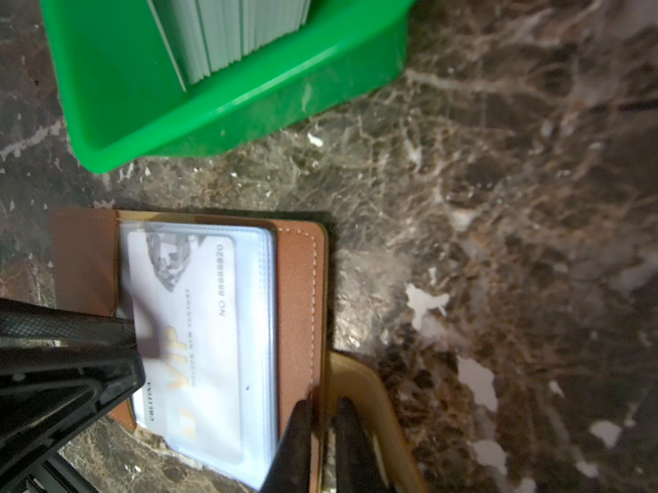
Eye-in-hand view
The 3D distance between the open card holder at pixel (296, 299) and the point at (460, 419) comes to 2.3 in.
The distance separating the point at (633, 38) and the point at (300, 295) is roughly 3.8 in.
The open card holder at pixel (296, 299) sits 3.6 in from the camera.
